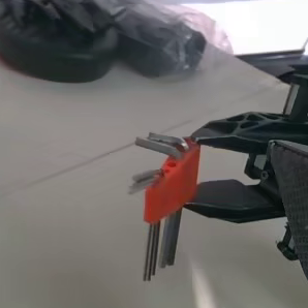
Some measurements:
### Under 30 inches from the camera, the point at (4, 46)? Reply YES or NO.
YES.

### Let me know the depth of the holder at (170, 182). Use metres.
I'd say 0.17 metres.

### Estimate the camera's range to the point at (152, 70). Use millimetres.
601 millimetres, roughly.

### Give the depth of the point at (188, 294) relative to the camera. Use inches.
I'd say 13 inches.

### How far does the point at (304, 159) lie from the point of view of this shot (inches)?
It's roughly 4 inches from the lens.

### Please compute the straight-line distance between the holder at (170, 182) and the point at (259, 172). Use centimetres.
I'd say 10 centimetres.

